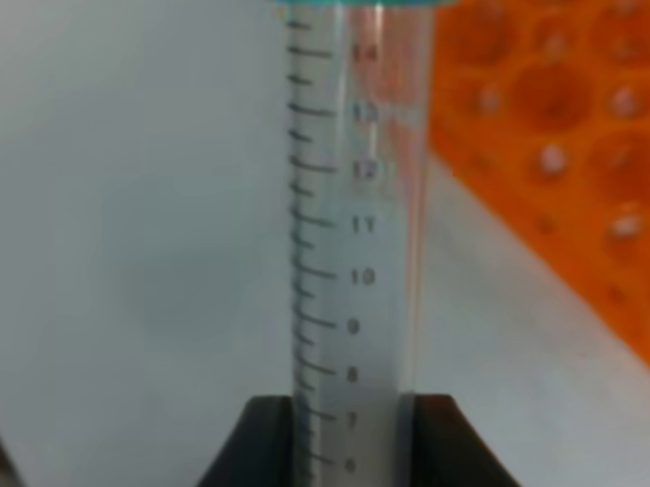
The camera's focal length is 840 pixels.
Operator: depth from camera for the spot at pixel (167, 144)
In centimetres, please. Reply in plain English.
Robot: Looks like 37.6 cm.
Operator: Kindly provide the distance between the spot at pixel (549, 478) and the spot at pixel (447, 160). In centimetres, please. Reply in plain English.
Robot: I'd say 12.5 cm.
Operator: What's the distance between the spot at pixel (167, 144) and the spot at pixel (170, 340) (centimetres)? Reply in plain English.
Robot: approx 9.1 cm
Operator: I need to know which of the spot at pixel (549, 478) and the spot at pixel (447, 160) is farther from the camera. Reply in plain English.
Robot: I'd go with the spot at pixel (447, 160).
Operator: Need to know the nearer one: the spot at pixel (170, 340) or the spot at pixel (587, 426). Reply in plain English.
Robot: The spot at pixel (587, 426) is closer to the camera.
